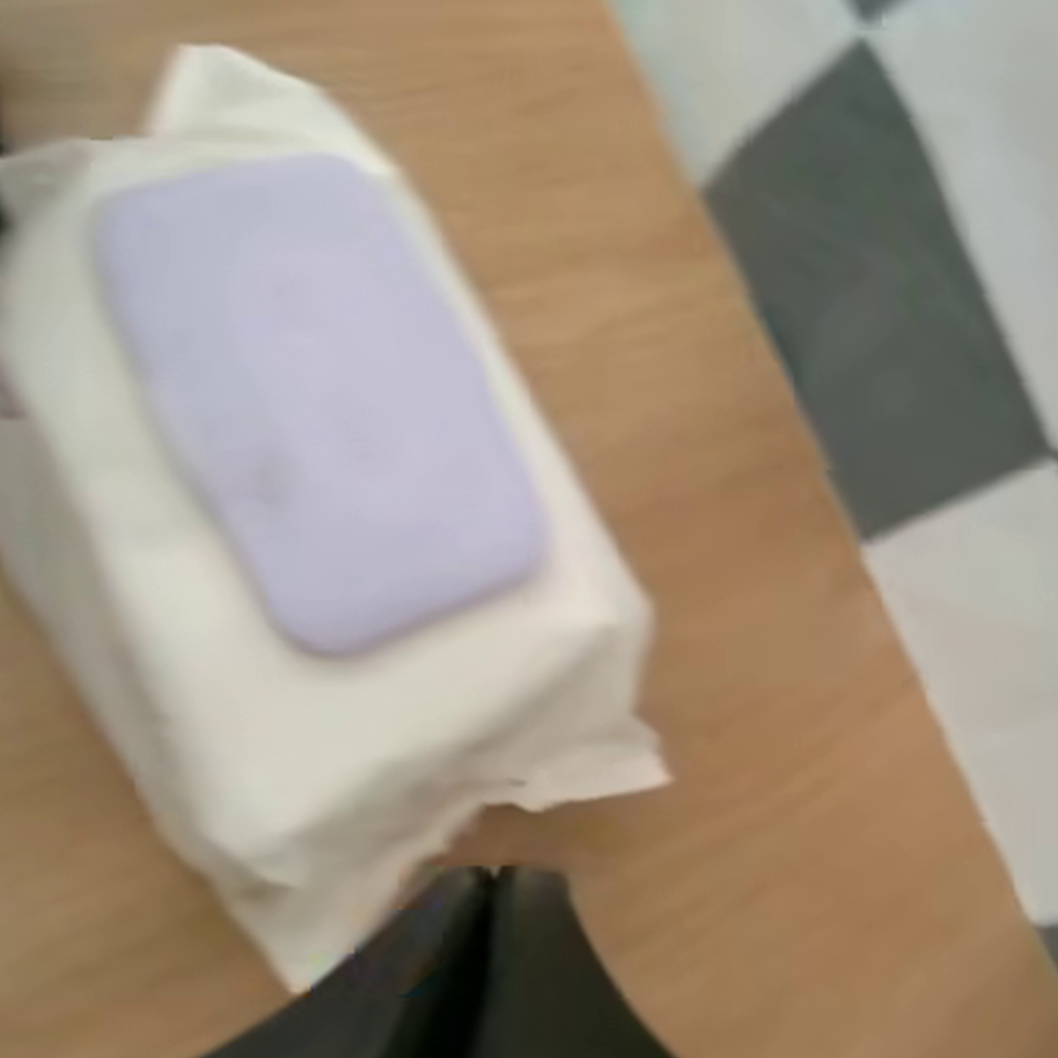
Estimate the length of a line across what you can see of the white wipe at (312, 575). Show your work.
Real size: about 17.6 cm
Edges: (61, 142), (459, 829)
Apparent size = sqrt((459 - 61)^2 + (829 - 142)^2) = 794 px
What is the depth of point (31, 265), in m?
0.218
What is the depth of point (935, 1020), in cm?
35.5
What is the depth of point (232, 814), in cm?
20.9
